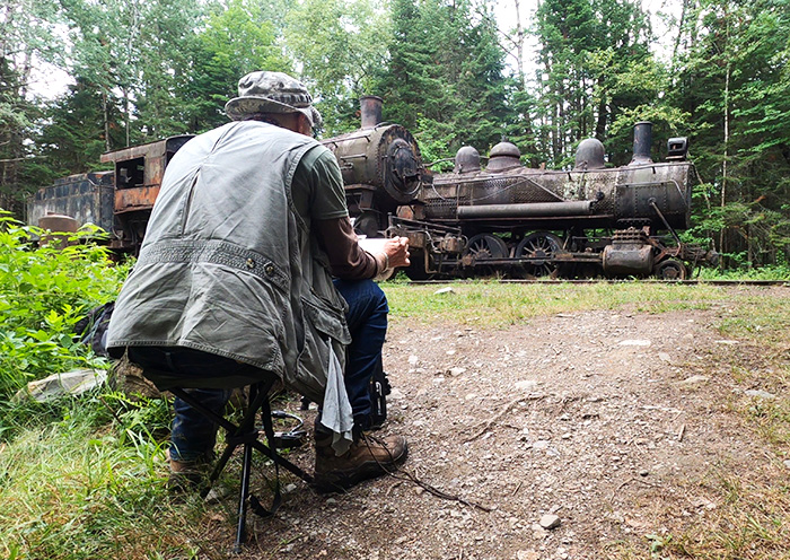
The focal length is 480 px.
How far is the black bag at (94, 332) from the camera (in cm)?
292.2
